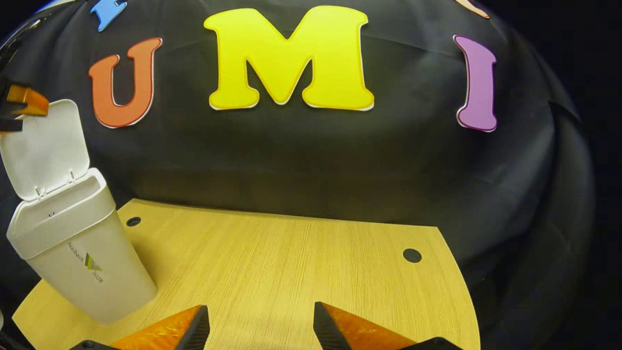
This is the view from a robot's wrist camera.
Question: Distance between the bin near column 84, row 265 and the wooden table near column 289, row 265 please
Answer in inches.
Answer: 15.6in

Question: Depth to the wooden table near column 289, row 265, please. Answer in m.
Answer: 0.433m

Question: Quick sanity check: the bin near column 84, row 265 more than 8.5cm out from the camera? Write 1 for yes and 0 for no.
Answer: 1

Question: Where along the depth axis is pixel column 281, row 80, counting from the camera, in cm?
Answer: 42.7cm

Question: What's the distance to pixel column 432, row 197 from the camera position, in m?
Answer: 0.548m

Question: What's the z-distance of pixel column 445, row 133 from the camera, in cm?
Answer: 45.3cm

